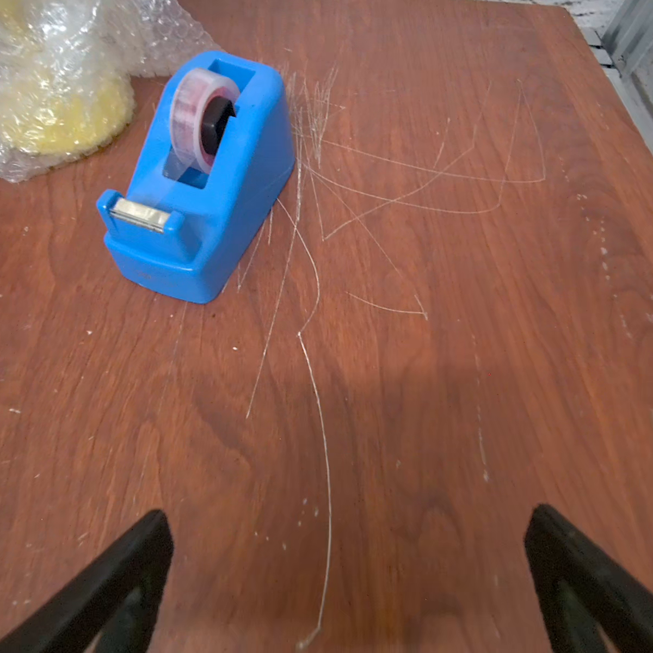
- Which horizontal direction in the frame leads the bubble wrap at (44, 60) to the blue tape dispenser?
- right
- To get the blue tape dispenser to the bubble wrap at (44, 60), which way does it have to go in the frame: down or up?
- up
